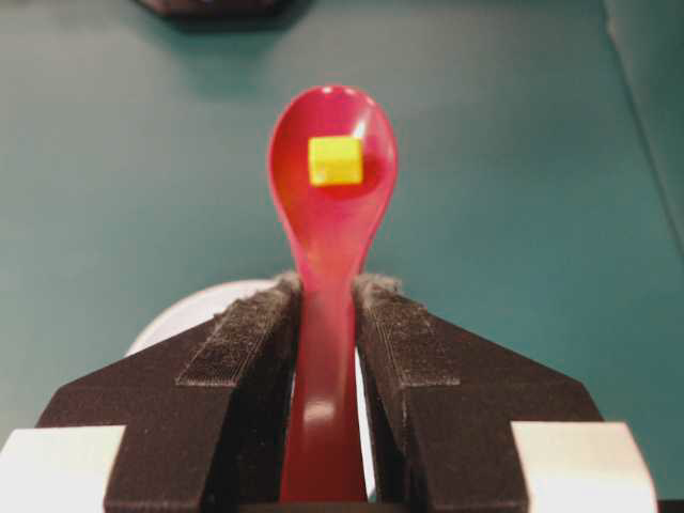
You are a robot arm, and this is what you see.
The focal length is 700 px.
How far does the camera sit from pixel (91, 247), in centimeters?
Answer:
Roughly 50.3 centimeters
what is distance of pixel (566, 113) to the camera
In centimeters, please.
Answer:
Roughly 59.6 centimeters
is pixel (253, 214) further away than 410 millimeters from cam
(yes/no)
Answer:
Yes
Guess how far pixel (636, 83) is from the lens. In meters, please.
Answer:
Roughly 0.608 meters
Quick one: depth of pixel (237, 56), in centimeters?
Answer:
Roughly 61.1 centimeters
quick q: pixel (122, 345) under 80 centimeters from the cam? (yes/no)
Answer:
Yes
